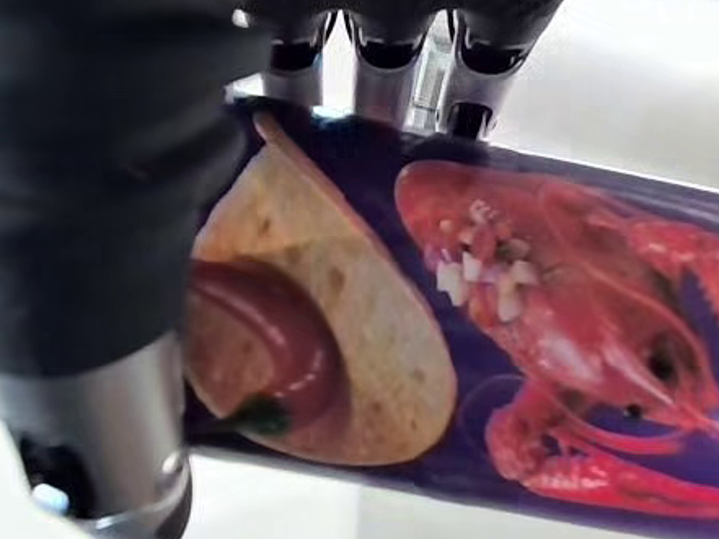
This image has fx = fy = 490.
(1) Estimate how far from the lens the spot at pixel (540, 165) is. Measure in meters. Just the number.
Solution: 0.100
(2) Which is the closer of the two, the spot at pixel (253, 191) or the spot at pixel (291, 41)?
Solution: spot at pixel (253, 191)
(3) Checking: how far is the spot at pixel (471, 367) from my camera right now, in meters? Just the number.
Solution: 0.092
